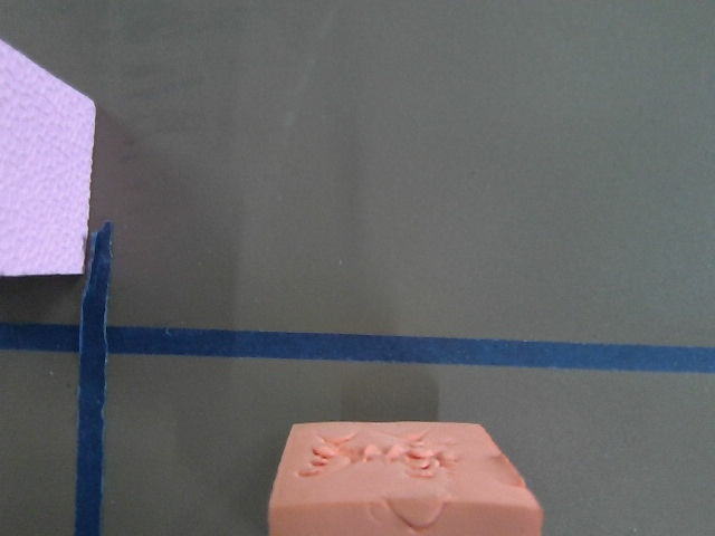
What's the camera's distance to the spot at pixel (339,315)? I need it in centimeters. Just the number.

18.8

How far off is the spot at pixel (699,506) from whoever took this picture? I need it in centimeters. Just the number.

19.6

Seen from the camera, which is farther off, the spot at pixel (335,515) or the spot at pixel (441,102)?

spot at pixel (441,102)

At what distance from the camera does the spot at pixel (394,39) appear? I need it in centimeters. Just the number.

18.8

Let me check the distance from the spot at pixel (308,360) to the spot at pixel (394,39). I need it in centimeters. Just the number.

12.0

